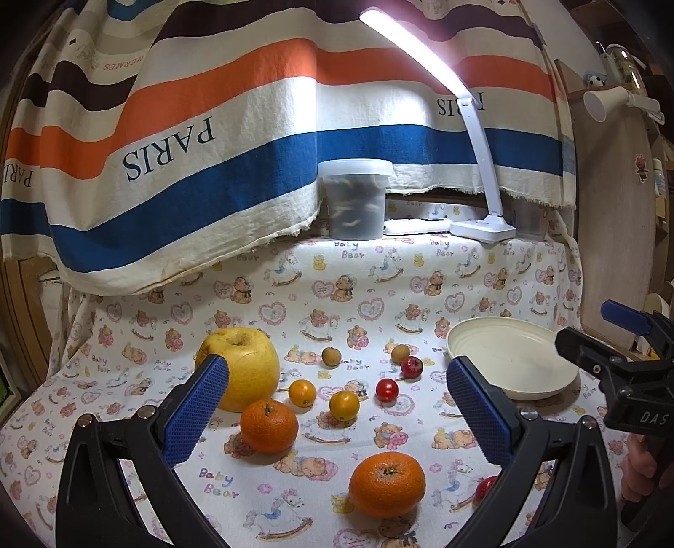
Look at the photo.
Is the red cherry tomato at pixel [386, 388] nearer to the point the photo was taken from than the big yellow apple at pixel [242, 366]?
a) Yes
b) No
b
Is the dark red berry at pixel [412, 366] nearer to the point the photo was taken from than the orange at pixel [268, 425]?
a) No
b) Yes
a
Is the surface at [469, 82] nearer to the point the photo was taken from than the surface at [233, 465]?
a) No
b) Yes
a
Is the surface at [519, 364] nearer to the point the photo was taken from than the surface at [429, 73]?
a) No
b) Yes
b
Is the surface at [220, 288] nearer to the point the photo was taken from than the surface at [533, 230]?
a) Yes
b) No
a
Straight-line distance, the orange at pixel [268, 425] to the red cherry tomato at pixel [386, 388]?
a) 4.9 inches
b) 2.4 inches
a
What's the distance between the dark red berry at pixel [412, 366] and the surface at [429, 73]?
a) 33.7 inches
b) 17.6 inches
b
